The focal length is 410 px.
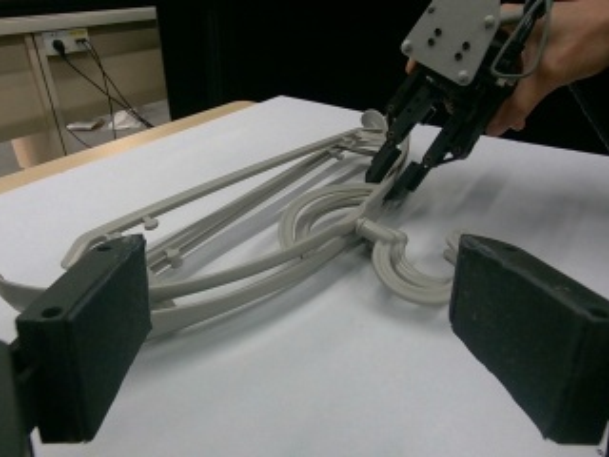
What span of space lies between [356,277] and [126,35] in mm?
1667

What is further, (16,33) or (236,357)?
(16,33)

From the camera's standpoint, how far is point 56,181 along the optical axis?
0.413 metres

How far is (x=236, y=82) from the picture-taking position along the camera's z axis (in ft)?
4.738

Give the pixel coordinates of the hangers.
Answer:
[244, 271]

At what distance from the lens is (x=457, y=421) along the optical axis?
21.2 centimetres

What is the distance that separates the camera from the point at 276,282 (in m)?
0.271

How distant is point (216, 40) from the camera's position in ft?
4.431

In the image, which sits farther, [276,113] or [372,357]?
[276,113]

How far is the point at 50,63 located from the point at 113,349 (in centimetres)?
171.4

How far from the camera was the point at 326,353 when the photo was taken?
0.243m

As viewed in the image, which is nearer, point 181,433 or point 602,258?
point 181,433

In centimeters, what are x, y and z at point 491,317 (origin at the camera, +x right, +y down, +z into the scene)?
(3.9, 1.8, 9.0)

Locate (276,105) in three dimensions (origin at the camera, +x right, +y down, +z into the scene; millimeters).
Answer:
(-46, -198, 661)

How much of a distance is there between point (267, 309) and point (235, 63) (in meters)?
1.315

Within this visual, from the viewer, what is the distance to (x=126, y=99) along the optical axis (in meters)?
1.667

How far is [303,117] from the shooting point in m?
0.619

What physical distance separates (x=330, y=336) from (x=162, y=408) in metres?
0.105
